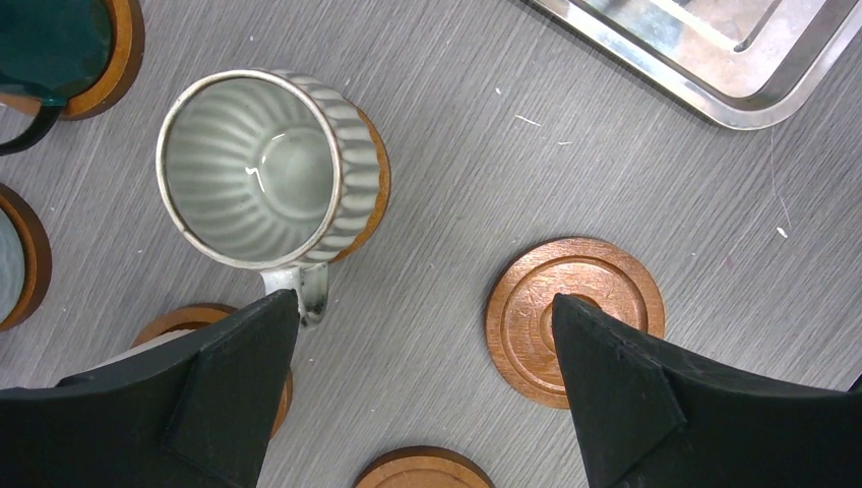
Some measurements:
The width across the cream mug at [267, 165] works out to 10 centimeters.
Along the camera's viewing axis, the cream mug at [267, 165] is 26 centimeters out.
